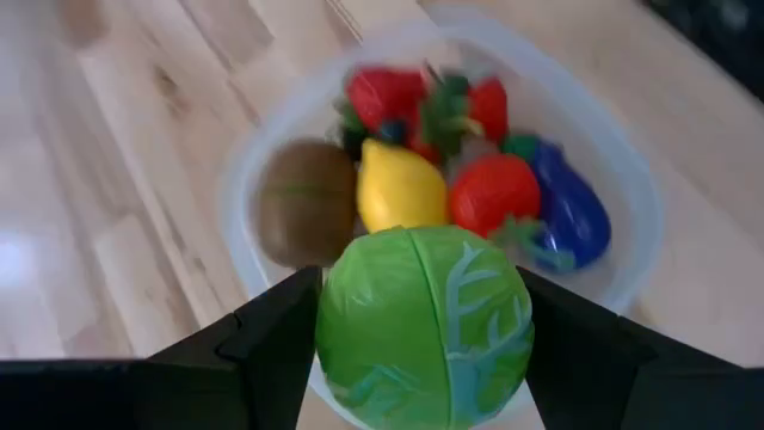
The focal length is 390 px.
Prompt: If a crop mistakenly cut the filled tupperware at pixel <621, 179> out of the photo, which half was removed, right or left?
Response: right

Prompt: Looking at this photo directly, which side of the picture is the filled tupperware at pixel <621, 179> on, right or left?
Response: right

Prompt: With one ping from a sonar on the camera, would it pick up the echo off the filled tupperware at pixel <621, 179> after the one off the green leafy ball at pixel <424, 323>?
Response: yes

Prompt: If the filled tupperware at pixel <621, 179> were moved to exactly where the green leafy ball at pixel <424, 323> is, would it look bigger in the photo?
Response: yes

